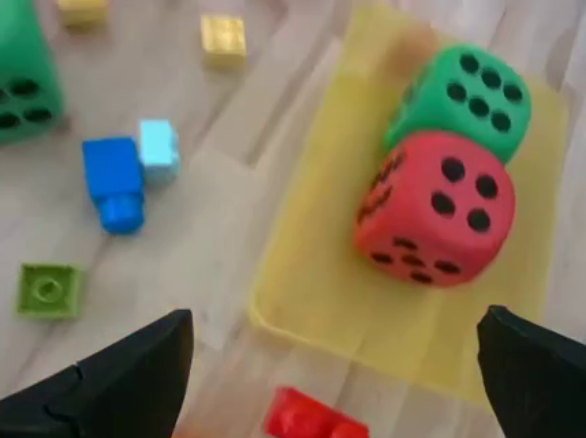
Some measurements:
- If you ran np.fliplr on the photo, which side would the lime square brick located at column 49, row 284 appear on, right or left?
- Right
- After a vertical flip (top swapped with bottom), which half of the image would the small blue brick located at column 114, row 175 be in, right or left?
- Left
